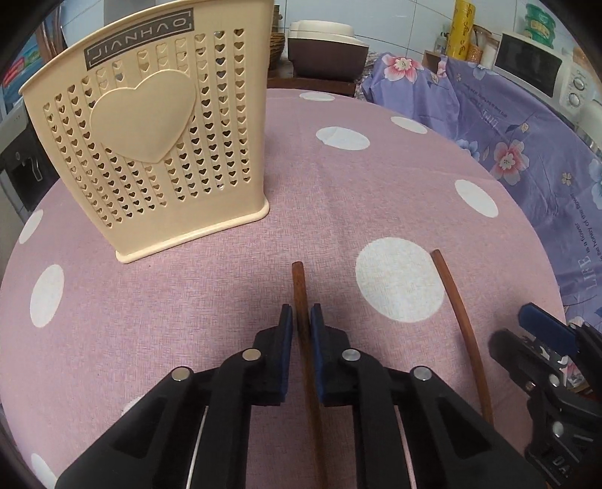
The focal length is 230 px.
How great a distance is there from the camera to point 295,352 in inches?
4.62

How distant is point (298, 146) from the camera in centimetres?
24.3

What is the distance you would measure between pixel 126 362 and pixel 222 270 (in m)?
0.09

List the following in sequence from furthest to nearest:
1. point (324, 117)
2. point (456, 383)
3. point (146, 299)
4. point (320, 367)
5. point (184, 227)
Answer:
1. point (324, 117)
2. point (184, 227)
3. point (146, 299)
4. point (456, 383)
5. point (320, 367)

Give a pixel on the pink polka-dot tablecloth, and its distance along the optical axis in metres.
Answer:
(150, 301), 0.127 metres

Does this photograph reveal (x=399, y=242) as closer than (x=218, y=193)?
No

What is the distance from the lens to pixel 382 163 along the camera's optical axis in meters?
0.24

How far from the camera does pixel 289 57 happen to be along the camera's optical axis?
0.48 meters

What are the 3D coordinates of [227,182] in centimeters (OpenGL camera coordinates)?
(-4.7, 4.4, -13.7)

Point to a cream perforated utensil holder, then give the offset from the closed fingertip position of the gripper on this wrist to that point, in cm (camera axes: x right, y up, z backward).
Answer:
[146, 151], offset (-8.0, 8.8, 3.9)

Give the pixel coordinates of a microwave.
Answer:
(534, 68)

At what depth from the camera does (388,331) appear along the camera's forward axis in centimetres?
12.6

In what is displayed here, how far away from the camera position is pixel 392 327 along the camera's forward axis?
0.13 m

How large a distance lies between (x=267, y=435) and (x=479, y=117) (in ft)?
3.21

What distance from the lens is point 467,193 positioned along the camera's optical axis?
22.4 cm

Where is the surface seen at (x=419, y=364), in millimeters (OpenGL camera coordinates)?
(70, -67, -114)

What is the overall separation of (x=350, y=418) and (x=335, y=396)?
0.05 metres

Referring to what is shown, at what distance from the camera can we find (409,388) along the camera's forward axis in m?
0.06

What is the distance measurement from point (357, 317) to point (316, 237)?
0.212 ft

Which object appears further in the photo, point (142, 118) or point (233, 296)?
point (233, 296)
